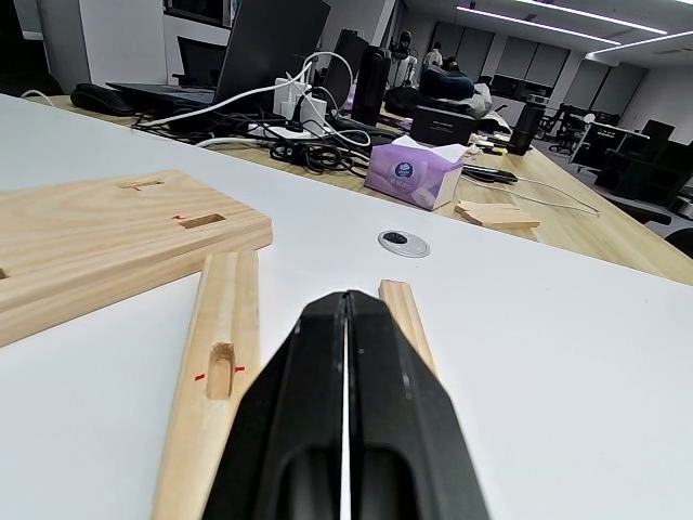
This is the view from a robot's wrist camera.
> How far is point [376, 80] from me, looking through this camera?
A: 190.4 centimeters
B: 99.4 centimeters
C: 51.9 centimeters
B
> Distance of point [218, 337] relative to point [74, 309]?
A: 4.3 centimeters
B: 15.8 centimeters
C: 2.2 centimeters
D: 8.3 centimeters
D
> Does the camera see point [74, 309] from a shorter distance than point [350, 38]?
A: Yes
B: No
A
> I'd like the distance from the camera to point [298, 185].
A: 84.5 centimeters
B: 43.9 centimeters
B
